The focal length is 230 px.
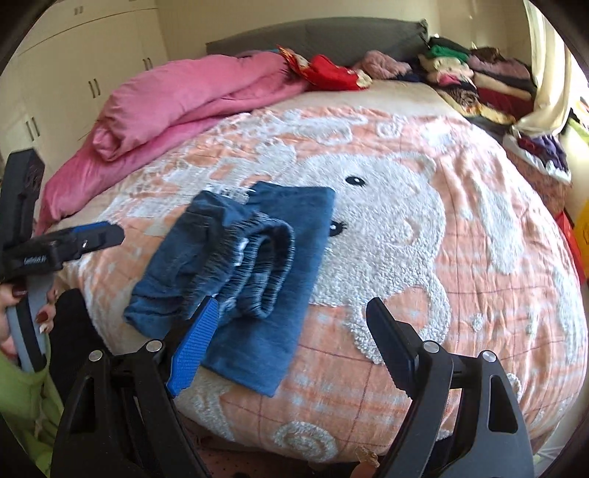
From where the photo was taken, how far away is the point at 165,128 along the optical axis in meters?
0.54

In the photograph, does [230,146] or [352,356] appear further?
[230,146]

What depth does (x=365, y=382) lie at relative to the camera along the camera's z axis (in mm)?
149

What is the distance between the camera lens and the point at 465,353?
137 mm

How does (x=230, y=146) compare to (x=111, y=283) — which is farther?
(x=230, y=146)

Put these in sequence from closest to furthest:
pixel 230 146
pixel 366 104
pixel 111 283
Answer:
pixel 111 283 → pixel 230 146 → pixel 366 104

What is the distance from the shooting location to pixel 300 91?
91.0 cm

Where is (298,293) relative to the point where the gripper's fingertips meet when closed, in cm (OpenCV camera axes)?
(0.5, 1.0, 7.0)

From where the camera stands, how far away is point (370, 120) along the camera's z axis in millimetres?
506

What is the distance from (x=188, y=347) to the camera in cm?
7.8

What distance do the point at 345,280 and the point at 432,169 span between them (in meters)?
0.27

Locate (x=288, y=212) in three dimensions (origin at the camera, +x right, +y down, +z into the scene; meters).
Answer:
(-0.005, -0.034, 0.259)

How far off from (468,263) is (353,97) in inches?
32.96

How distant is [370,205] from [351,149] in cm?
18.3

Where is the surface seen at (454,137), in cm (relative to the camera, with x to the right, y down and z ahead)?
(40.5, -26.1, 41.3)

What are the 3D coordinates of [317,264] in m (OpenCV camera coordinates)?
(0.025, 0.022, 0.216)

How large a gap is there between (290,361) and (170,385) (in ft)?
0.43

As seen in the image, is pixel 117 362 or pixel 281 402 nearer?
pixel 117 362

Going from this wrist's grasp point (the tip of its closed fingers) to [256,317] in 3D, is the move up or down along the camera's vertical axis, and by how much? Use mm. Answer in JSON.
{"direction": "down", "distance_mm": 26}

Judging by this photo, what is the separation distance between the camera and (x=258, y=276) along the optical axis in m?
0.19

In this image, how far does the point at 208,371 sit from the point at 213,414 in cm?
5.0

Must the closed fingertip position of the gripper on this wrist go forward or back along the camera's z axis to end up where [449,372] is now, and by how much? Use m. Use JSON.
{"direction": "back", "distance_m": 0.076}

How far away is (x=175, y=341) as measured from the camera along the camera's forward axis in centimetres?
7.6

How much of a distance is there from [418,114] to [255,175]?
59.3 cm

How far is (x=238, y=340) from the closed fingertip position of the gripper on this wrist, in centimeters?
7.6

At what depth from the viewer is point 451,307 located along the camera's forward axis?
6.58 inches

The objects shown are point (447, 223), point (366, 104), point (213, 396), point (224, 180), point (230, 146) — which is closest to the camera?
point (213, 396)
